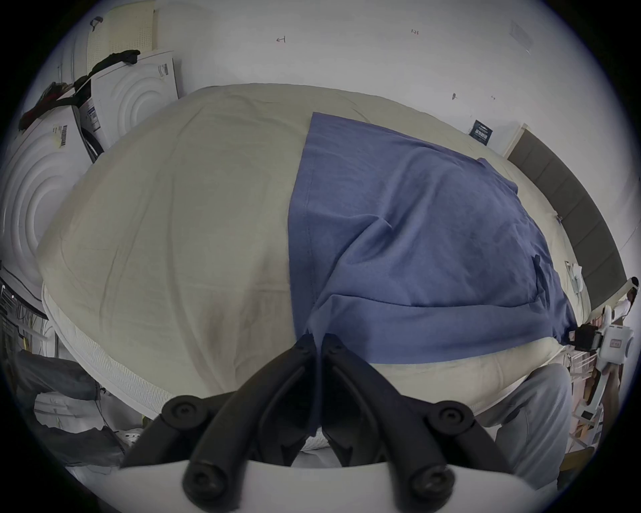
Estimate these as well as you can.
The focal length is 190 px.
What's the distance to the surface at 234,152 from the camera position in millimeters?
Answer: 237
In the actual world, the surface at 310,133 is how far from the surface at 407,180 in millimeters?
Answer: 182
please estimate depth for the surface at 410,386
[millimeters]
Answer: 113
